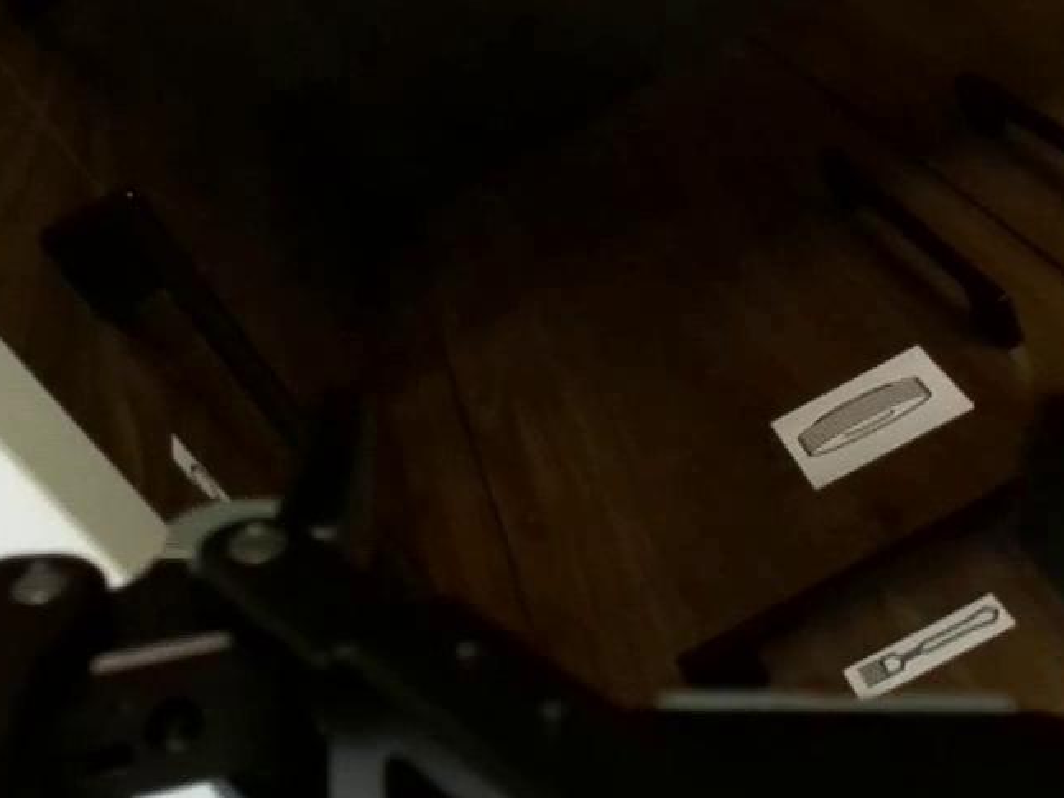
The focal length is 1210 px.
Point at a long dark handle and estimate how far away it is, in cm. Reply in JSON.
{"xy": [992, 109], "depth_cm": 81.6}
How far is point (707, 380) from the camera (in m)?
0.763
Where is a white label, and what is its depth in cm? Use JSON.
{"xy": [905, 397], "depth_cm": 67.1}
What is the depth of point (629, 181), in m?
0.996
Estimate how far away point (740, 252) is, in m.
0.849
